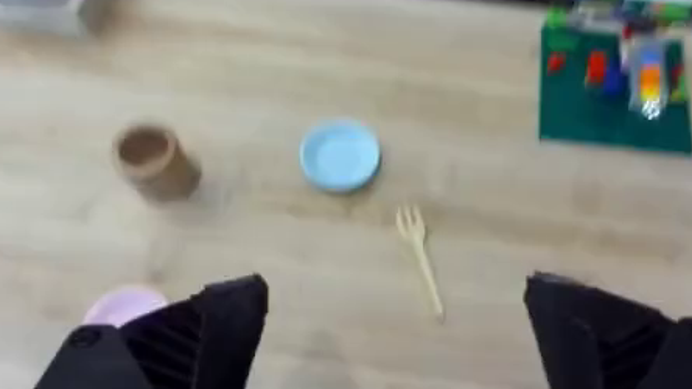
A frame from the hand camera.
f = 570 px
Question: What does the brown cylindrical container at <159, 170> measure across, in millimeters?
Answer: 54 mm.

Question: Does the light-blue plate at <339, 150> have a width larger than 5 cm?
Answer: Yes.

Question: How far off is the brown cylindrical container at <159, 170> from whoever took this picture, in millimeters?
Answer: 504 mm.

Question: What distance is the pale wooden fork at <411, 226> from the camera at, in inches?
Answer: 21.4 in.

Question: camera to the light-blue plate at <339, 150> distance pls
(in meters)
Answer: 0.575 m.

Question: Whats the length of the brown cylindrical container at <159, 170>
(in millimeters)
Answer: 77 mm.

